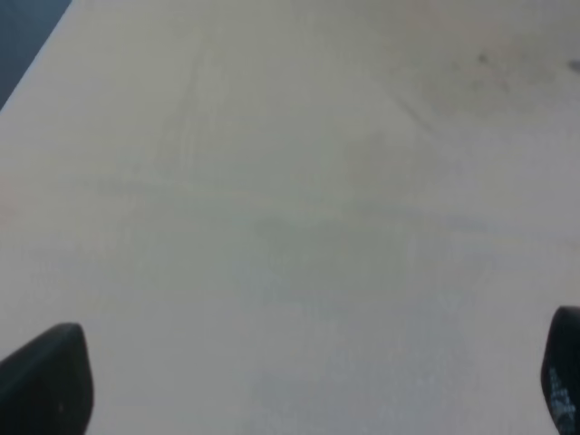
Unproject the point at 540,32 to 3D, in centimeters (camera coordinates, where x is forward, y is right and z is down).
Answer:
(60.9, 27.5, -19.9)

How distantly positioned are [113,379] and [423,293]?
0.688 ft

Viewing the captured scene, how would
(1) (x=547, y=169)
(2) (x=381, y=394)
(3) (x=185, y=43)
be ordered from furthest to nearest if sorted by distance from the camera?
(3) (x=185, y=43) > (1) (x=547, y=169) > (2) (x=381, y=394)

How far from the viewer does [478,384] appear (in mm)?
345

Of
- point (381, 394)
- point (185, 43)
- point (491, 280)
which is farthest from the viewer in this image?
point (185, 43)

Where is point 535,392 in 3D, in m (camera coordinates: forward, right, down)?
(0.344, 0.152, 0.110)

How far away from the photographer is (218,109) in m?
0.49

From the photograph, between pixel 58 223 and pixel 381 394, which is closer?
pixel 381 394

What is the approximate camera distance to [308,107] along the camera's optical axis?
1.647ft

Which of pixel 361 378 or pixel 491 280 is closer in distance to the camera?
pixel 361 378

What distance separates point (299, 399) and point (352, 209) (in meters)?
0.16

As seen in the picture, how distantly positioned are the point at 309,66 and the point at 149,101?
15.9 centimetres

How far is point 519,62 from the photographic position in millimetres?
570

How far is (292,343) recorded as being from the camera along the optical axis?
353 mm

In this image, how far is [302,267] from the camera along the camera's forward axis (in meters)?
0.39

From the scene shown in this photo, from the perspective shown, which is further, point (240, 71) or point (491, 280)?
point (240, 71)

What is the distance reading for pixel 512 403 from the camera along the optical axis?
13.34 inches

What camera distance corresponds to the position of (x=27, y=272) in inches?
14.63

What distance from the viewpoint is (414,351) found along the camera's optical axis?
1.169 feet

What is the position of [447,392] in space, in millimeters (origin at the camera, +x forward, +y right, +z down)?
(340, 97, 109)

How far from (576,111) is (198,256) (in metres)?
0.38

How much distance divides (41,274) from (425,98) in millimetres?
362

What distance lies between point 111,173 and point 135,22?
21.1cm
